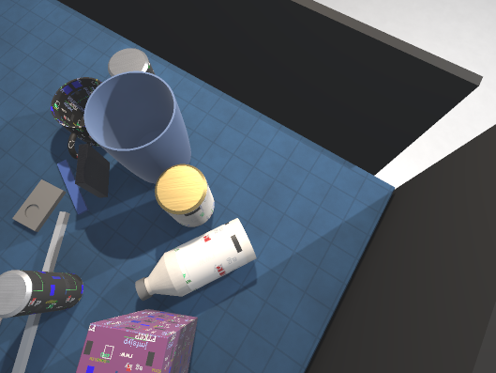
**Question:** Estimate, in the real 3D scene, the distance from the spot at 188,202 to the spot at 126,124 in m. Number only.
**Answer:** 0.20

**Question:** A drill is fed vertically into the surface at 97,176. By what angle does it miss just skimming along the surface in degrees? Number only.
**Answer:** 0

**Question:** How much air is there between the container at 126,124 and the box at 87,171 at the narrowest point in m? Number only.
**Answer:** 0.03

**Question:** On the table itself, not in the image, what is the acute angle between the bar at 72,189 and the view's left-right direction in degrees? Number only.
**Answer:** 59

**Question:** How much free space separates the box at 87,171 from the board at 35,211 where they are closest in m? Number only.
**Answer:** 0.06

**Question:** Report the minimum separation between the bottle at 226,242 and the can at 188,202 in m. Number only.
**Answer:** 0.02

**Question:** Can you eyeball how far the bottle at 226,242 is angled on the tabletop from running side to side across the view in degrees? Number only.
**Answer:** 26

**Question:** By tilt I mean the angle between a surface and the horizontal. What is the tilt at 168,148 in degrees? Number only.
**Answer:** 89

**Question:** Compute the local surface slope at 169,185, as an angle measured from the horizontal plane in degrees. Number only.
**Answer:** 0

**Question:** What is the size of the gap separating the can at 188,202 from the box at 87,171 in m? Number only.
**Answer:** 0.11

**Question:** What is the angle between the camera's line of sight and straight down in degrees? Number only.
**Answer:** 17

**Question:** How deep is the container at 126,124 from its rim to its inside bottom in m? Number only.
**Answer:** 0.16

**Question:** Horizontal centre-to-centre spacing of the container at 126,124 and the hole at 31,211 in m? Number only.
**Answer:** 0.23

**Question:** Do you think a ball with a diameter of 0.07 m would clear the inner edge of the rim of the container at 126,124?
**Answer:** Yep

